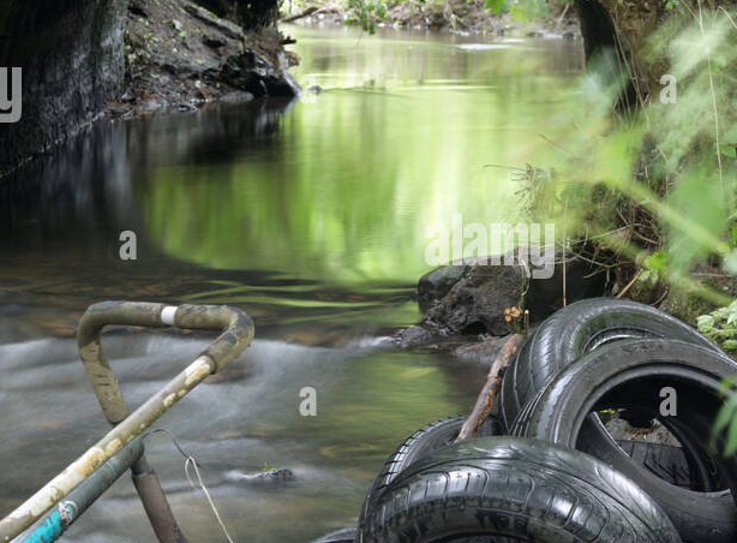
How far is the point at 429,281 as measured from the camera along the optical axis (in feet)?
27.2

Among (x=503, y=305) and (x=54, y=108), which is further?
(x=54, y=108)

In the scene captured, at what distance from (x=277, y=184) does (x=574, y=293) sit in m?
6.19

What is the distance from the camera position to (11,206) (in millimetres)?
11226

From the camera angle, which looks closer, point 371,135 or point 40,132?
point 40,132

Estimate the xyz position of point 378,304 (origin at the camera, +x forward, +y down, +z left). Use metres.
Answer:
(8.61, 0.22, -0.07)

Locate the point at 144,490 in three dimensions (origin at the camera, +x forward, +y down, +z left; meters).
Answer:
(3.43, 0.58, 0.58)

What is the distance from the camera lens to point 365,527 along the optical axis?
3487 millimetres

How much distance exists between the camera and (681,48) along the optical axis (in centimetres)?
276

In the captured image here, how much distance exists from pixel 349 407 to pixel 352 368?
0.70 metres

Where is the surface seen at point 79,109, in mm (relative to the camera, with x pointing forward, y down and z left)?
(15260, -1859, 3310)

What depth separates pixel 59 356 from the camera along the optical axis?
7410mm

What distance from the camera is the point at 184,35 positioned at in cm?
2041

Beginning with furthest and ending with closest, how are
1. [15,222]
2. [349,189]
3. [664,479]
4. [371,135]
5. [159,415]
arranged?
[371,135] → [349,189] → [15,222] → [664,479] → [159,415]

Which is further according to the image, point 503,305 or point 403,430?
point 503,305

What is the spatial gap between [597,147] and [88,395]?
5013mm

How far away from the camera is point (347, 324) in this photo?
26.6ft

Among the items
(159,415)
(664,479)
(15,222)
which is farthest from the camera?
(15,222)

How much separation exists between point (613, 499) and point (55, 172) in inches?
415

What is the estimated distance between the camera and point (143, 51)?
19.1 meters

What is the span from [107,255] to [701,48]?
8.00m

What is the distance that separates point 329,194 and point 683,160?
7207 mm

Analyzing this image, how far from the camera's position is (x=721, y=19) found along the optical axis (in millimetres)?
5570
